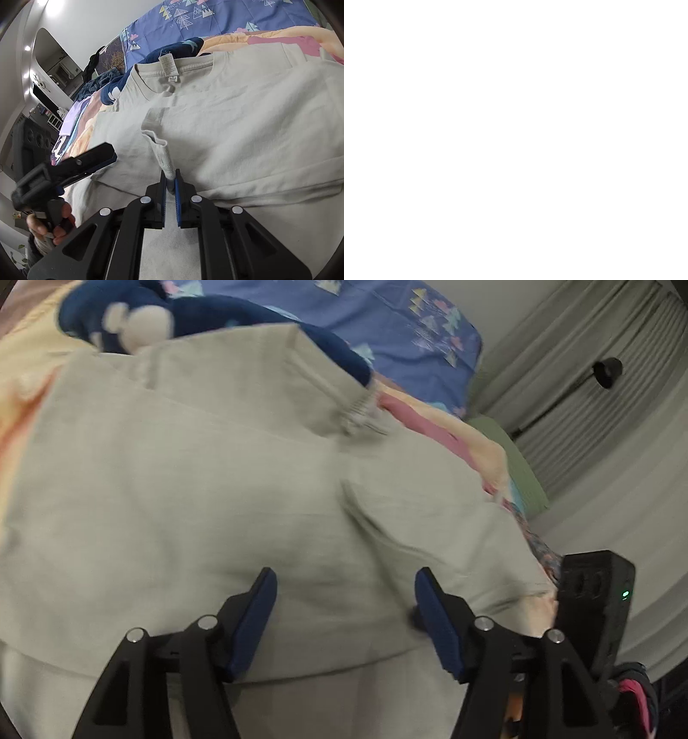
* **the pale grey T-shirt located at (236, 120) depth (from camera):** 0.12 m
* **Euclidean the point at (175, 127)–the sleeve located at (165, 157):** 0.04 m
* **further back: the point at (175, 127) or the point at (80, 165):** the point at (175, 127)
* **the sleeve located at (165, 157) distance from viewpoint:** 0.13 m
* **the point at (237, 92) distance from lens:** 0.13 m
* **measured distance the pale grey T-shirt located at (236, 120) to the point at (229, 95):** 0.04 m
* **camera-to-point at (206, 162) distance:** 0.11 m
